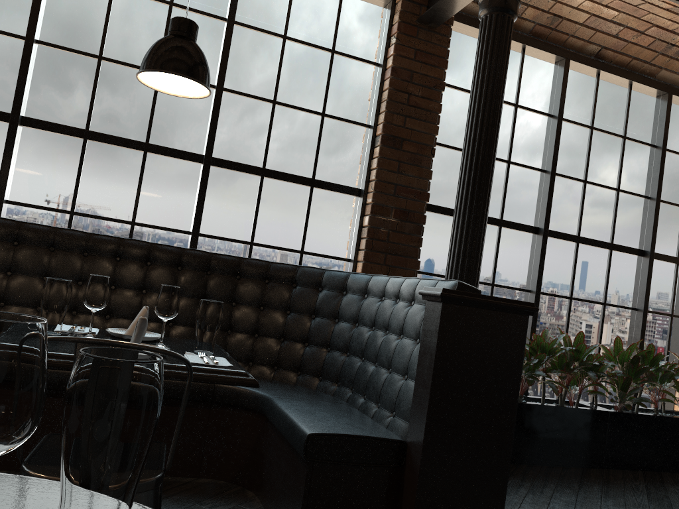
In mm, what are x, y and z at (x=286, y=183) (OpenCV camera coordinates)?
(-402, -532, 4427)

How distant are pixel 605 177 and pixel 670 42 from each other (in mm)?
1258

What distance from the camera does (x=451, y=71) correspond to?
4.92 m

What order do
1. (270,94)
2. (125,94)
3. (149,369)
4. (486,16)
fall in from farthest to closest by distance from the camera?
(270,94), (125,94), (486,16), (149,369)

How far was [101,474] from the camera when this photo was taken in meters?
0.62

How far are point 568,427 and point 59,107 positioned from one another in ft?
14.3

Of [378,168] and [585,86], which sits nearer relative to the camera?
[378,168]

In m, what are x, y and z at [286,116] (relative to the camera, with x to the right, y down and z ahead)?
(-0.40, -1.04, 4.43)

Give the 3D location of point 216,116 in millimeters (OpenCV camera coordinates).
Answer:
(-874, -982, 4177)

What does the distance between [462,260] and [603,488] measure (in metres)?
2.06

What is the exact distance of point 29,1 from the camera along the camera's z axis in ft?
12.7

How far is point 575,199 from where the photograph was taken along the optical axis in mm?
5332

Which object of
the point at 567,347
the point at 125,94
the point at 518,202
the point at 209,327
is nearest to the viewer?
the point at 209,327

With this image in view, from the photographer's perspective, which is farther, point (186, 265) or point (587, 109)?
point (587, 109)

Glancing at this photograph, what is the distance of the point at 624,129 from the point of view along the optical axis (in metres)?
5.52

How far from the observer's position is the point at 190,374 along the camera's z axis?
1735 millimetres

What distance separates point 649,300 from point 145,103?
481 cm

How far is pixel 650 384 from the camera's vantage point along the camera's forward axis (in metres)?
5.11

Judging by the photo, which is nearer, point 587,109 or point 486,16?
point 486,16

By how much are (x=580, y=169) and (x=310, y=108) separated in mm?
2586

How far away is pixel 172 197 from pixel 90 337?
6.78ft

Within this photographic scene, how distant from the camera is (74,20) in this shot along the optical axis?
3.95 metres

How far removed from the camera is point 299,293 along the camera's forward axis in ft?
12.0
